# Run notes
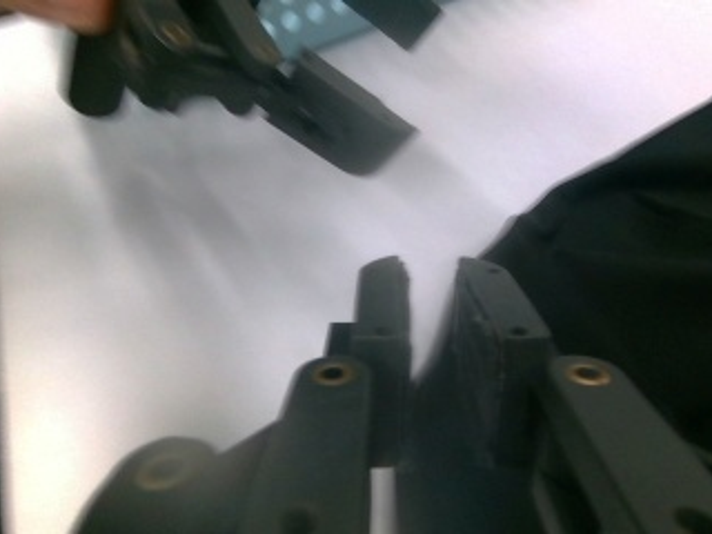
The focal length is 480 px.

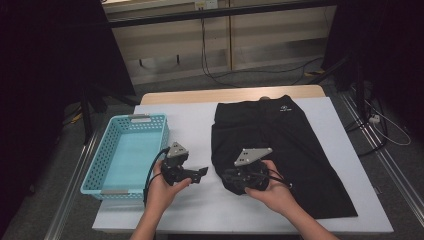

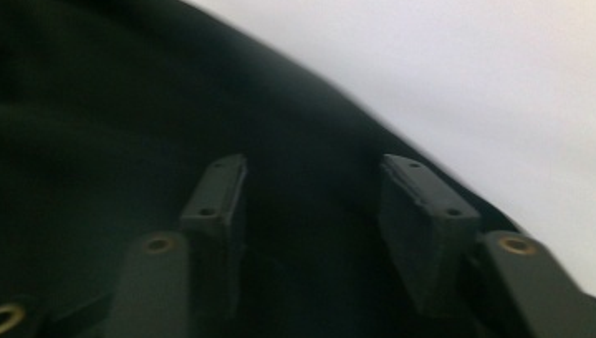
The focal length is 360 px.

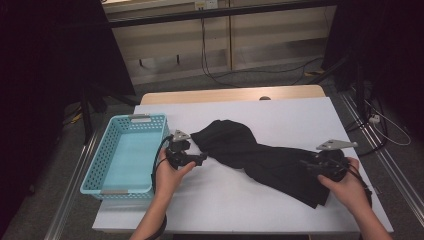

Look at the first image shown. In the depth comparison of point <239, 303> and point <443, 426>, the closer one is point <443, 426>.
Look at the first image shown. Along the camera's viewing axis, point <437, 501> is 119 mm out.
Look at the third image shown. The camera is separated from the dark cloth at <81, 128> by 158 mm.
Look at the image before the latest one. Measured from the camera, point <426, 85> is 171 mm away.
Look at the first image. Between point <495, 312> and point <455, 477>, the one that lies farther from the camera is point <455, 477>.
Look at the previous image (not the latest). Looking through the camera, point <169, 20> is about 174 mm away.
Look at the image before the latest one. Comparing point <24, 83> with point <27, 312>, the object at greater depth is point <24, 83>.
